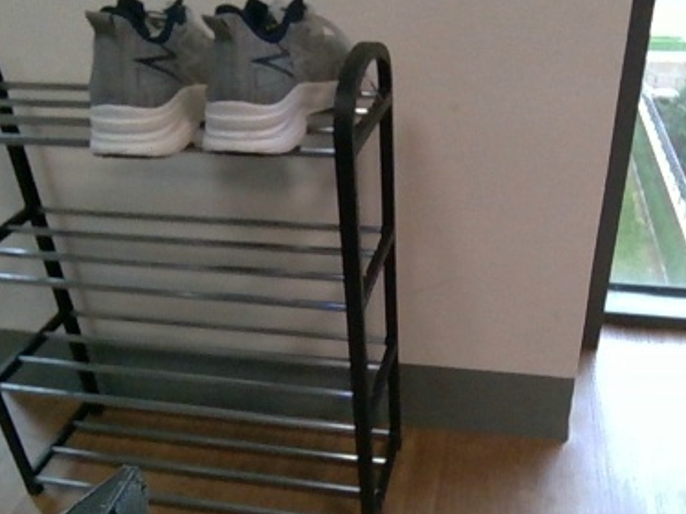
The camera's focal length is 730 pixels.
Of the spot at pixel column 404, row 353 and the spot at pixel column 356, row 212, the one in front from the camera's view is the spot at pixel column 356, row 212.
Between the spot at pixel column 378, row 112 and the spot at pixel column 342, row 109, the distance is 4 inches.
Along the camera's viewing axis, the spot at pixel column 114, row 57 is 27 inches out.
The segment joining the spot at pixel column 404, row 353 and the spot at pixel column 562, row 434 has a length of 11 inches.
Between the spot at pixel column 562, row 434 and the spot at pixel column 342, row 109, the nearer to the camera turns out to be the spot at pixel column 342, row 109.
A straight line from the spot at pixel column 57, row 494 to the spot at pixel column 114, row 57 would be 26 inches long.
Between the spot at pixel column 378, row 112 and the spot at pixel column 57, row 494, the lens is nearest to the spot at pixel column 378, row 112.
